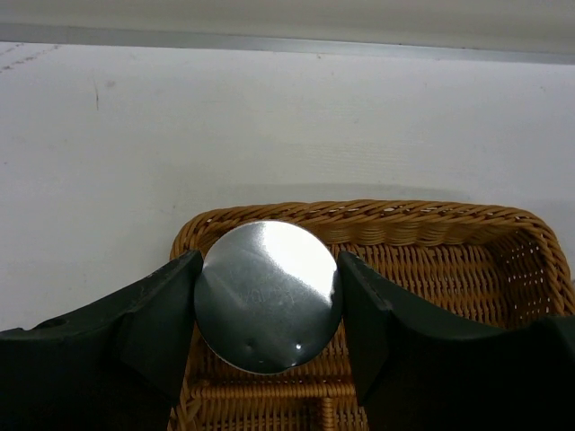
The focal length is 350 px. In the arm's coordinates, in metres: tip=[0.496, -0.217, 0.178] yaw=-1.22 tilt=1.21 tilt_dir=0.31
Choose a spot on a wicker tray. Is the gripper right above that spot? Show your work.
Wicker tray: at (490, 264)
Spot straight below the gripper: (269, 259)
Error right in the image ≈ 0.205 m
Error up in the image ≈ 0.029 m
Image right, in the arm's axes = (cos(yaw), sin(yaw)) = (cos(-1.22), sin(-1.22)) = (0.344, -0.939)
Image up, in the arm's axes = (-sin(yaw), cos(yaw)) = (0.939, 0.344)
Move = error right × image right + error up × image up = 0.205 × (0.344, -0.939) + 0.029 × (0.939, 0.344) = (0.098, -0.183) m
Goal = tip + move = (0.496, -0.217) + (0.098, -0.183) = (0.594, -0.400) m
Length of the move = √(0.098² + (-0.183)²) = 0.208 m
Lined up (within 0.02 m)? 0.208 ≥ 0.02, so no
